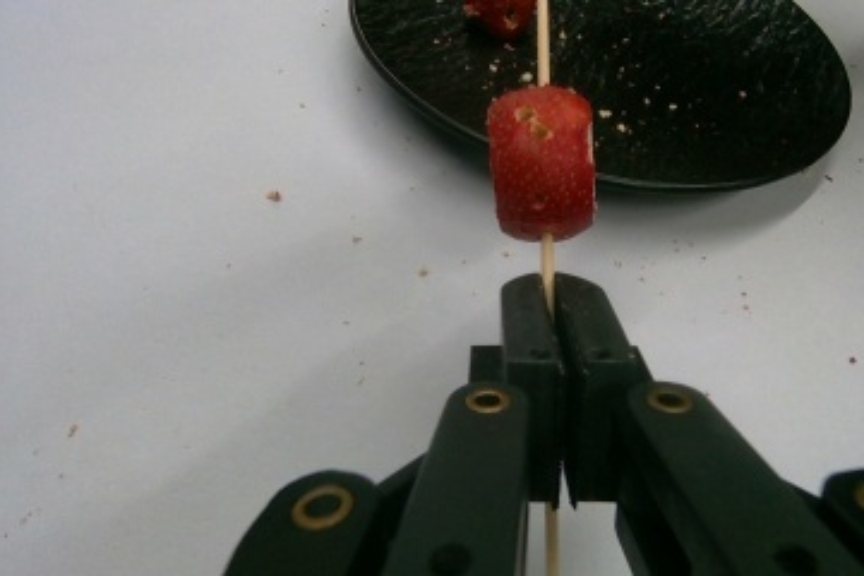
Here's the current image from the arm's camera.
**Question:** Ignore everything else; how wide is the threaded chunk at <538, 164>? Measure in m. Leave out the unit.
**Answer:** 0.017

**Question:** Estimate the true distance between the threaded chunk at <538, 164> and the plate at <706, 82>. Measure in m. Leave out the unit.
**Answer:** 0.177

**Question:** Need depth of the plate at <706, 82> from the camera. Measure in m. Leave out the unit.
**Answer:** 0.223

